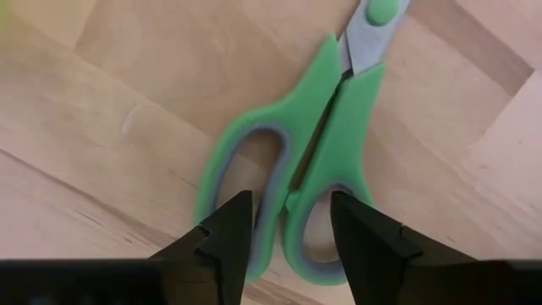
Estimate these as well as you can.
Input: Break down the path from the hand to the green-handled scissors at (x=352, y=54) into its three gripper-frame parts. [inches] Use a full sentence.
Output: In the tool frame, the green-handled scissors at (x=352, y=54) is offset from the fingertips by 1 inch to the right, 2 inches up and 0 inches forward.
